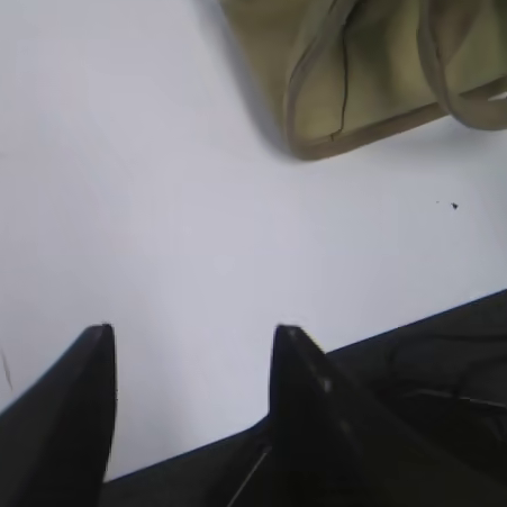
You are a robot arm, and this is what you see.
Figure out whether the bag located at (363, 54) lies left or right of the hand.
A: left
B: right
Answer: B: right
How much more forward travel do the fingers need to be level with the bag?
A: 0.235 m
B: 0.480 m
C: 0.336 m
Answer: A: 0.235 m
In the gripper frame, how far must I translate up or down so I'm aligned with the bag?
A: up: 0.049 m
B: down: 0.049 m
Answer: A: up: 0.049 m
